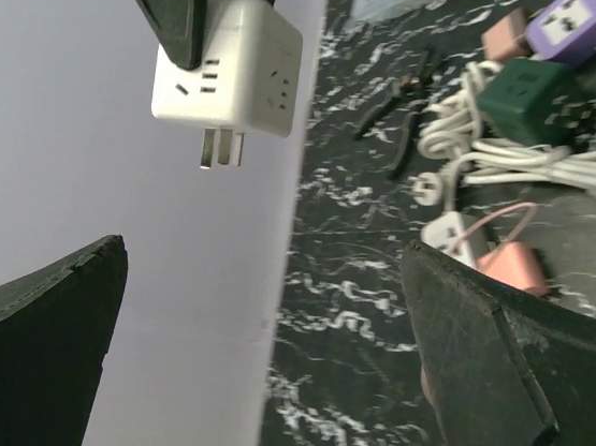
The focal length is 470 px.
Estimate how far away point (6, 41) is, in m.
0.675
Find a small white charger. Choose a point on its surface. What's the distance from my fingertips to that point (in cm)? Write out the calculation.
Where the fingertips would meet: at (262, 248), depth ≈ 14.9 cm
Small white charger: at (229, 98), depth ≈ 20.6 cm
Forward = object depth - fingertip depth = 20.6 - 14.9 = 5.7 cm
Right of the fingertips ≈ -1.6 cm
Down from the fingertips ≈ -6.0 cm
Straight-line distance = √(forward² + right² + down²) = √(5.7² + (-1.6)² + (-6.0)²) = 8.4 cm
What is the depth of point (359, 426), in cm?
53.7
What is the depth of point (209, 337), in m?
0.753
